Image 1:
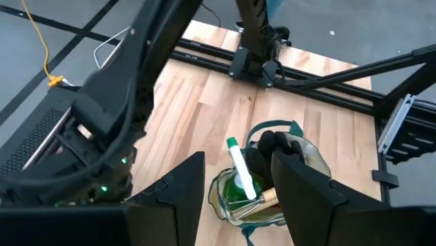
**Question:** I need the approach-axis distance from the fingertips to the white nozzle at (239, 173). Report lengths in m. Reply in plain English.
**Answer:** Close to 0.181 m.

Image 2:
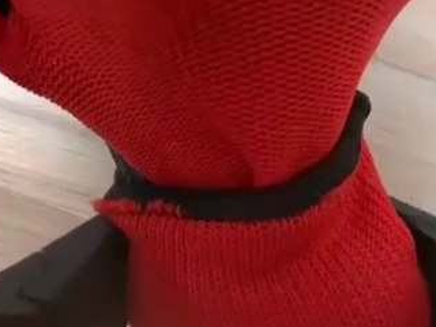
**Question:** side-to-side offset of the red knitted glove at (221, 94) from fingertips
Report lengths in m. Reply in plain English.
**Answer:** Best guess: 0.010 m left.

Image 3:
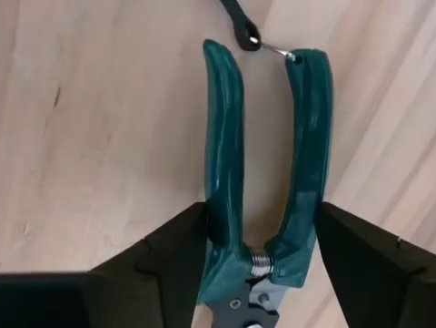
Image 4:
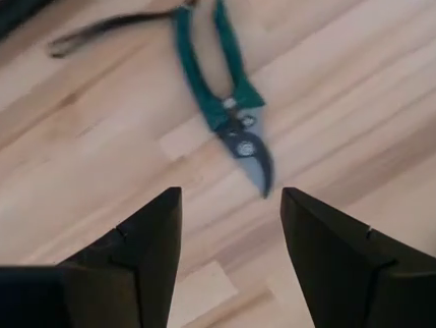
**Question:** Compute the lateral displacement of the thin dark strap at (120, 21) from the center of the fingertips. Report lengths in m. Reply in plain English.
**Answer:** It comes to 0.076 m left.

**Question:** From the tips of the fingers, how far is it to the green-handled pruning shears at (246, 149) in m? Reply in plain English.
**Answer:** roughly 0.164 m

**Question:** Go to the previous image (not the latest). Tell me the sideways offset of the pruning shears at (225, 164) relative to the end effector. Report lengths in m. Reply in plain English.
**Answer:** About 0.014 m left, I think.

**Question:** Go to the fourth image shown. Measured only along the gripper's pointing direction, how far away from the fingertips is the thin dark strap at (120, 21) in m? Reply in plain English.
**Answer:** About 0.176 m along the axis.

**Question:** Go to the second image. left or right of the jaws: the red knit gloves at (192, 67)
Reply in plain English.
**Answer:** Looks like left.

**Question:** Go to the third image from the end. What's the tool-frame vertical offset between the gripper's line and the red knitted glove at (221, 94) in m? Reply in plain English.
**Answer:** Nudge it 0.038 m up.

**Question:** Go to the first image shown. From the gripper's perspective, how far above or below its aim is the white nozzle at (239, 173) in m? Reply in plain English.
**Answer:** Nudge it 0.121 m down.

